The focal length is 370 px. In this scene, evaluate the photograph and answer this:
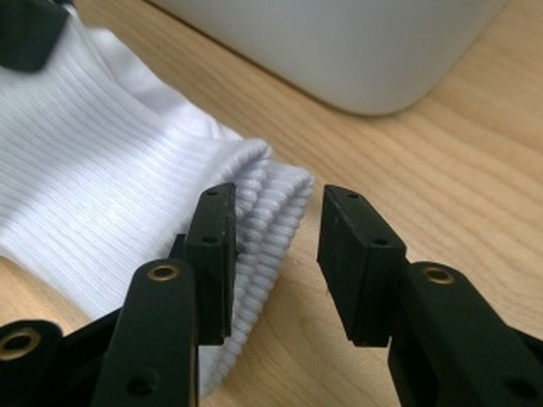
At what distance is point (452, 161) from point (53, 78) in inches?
5.85

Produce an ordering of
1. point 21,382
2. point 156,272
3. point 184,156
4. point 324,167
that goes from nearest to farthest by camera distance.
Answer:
point 21,382
point 156,272
point 184,156
point 324,167

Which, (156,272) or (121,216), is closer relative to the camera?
(156,272)

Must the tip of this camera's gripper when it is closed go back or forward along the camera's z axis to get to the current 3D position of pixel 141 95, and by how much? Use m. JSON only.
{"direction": "forward", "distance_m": 0.021}

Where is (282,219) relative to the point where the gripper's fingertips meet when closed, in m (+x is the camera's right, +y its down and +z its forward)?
(0.001, -0.001, 0.003)

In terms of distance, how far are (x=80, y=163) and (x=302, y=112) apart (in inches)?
3.71

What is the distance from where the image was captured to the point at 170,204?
0.110m

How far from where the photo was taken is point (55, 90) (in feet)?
0.357

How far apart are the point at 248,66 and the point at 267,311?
4.51 inches

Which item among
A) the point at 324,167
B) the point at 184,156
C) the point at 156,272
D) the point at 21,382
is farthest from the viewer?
the point at 324,167

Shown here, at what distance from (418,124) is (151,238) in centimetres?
12.2

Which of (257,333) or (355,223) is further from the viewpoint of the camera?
(257,333)

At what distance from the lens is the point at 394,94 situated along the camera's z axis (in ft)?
0.480

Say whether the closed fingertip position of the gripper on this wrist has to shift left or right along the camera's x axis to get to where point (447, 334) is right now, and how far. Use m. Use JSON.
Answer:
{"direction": "right", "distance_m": 0.024}

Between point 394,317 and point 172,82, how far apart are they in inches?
5.70

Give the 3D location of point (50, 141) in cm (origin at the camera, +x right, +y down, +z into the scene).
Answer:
(-7.0, -2.0, 11.3)

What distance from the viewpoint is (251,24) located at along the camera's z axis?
0.152 m

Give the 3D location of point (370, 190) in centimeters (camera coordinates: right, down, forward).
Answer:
(3.9, -0.5, 14.8)

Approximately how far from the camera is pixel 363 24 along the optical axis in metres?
0.120

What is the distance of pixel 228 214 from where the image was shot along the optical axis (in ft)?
0.286

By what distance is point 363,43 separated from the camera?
12.6 centimetres

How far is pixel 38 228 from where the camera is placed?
0.358 ft

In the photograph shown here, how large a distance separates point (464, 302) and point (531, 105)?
142 millimetres

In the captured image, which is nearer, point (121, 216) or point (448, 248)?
point (121, 216)

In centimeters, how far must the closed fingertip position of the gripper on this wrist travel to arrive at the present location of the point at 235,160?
2.4

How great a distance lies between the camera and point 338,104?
0.517 ft

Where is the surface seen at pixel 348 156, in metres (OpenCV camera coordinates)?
(0.032, -0.019, 0.155)
